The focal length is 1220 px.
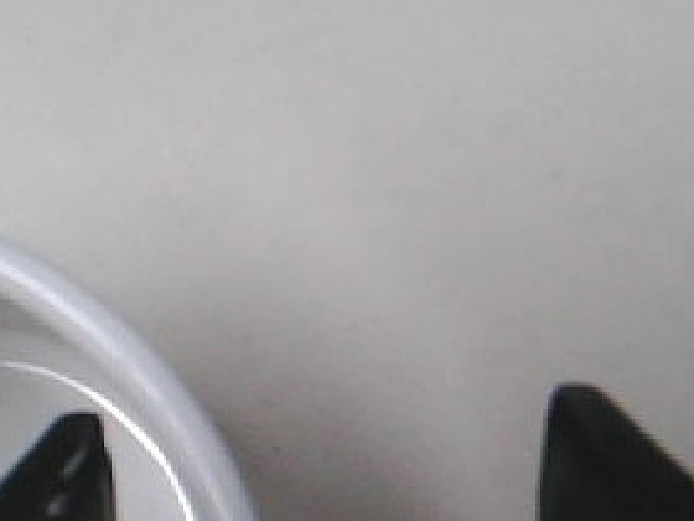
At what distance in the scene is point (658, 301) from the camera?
0.20 m

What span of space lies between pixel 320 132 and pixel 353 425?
48 millimetres

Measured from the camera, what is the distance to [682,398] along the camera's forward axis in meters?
0.20

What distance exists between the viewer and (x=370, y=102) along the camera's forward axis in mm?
204

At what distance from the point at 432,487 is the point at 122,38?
0.09m

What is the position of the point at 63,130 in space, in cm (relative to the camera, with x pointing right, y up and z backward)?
(-4.7, 2.1, -19.9)

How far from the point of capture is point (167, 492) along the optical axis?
0.633 feet

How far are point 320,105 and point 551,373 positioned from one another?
58 mm

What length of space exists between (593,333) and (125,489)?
0.08 m

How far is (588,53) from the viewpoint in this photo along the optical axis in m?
0.21

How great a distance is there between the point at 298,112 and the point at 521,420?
0.203ft

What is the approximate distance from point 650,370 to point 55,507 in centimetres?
12.9

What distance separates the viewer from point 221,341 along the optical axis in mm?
197

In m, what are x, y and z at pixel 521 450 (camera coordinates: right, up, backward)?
(0.028, -0.030, -0.198)

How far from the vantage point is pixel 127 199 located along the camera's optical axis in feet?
0.65

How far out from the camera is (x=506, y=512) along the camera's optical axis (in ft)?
0.65

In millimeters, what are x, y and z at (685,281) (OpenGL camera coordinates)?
(56, -3, -204)

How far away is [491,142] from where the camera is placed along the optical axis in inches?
8.06
